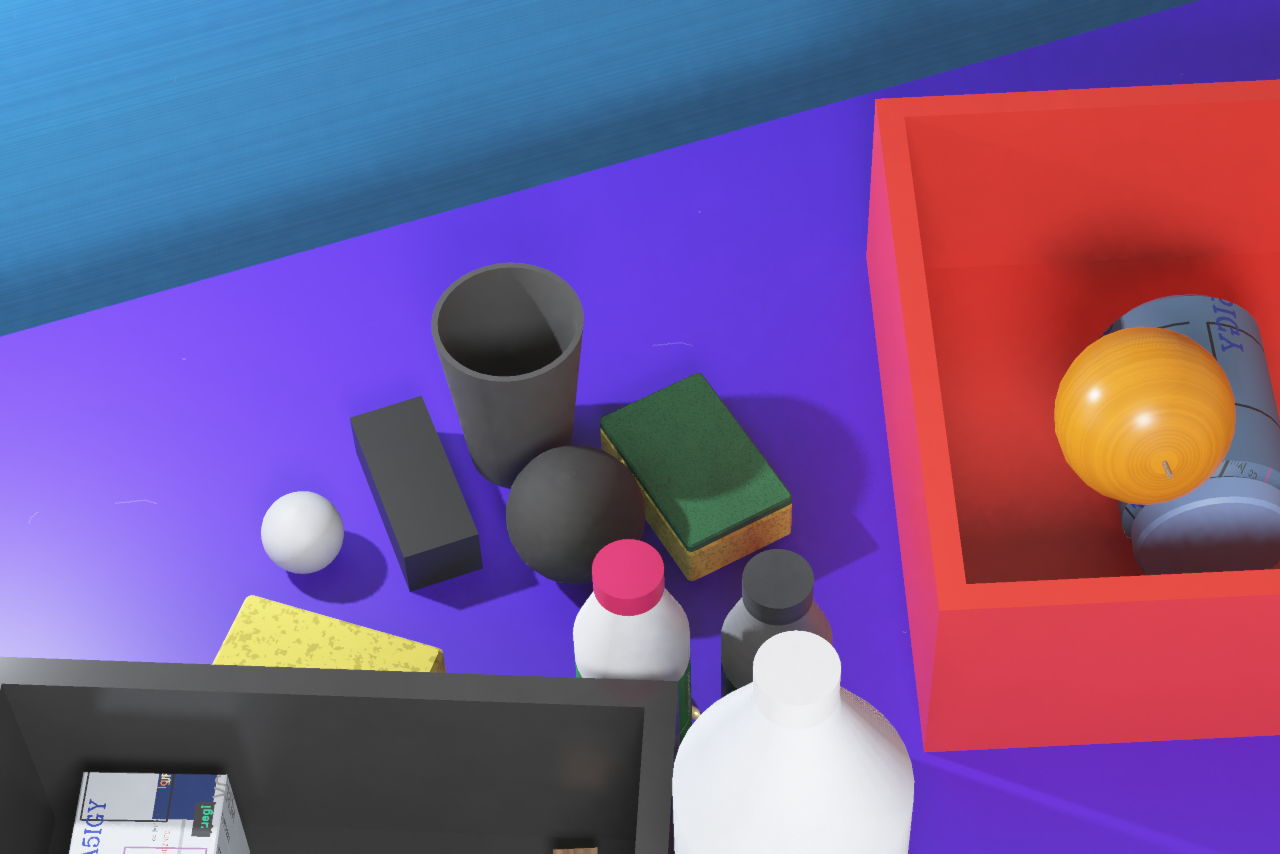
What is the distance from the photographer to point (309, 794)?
48.70 inches

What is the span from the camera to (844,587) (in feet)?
4.382

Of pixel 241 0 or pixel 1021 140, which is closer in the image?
pixel 1021 140

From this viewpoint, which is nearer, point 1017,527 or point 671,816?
point 671,816

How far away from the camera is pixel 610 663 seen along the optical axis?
117.4 cm

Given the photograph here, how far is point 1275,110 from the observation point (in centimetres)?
136.3

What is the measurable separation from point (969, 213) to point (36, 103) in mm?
512

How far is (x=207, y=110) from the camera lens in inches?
61.46

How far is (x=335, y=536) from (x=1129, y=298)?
0.430 meters

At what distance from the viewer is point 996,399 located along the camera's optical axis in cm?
139.7

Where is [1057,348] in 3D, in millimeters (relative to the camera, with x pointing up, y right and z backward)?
(40, 213, -1416)

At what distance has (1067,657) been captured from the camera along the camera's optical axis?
1219 millimetres

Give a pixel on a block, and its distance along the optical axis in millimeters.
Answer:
[416, 493], 1340 millimeters

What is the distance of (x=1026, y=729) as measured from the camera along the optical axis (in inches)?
49.89

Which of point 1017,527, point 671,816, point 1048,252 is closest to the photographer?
point 671,816

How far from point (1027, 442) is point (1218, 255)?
0.162m

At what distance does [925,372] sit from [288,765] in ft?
1.103

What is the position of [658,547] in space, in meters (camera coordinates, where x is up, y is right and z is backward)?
(-0.059, 0.009, -1.353)
